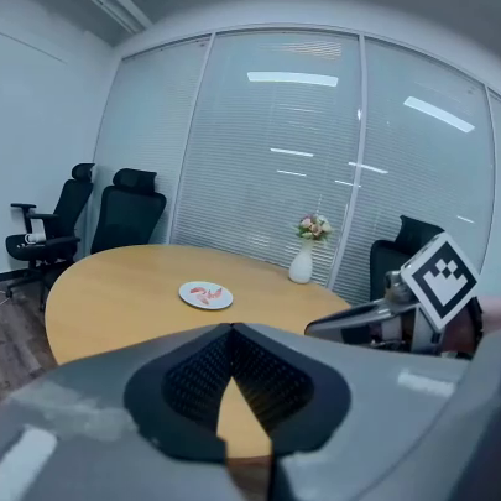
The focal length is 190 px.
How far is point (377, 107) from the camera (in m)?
0.775
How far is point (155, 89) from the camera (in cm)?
127.1
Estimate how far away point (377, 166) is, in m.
0.814
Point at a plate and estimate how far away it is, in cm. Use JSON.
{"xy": [192, 299], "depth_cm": 46.7}
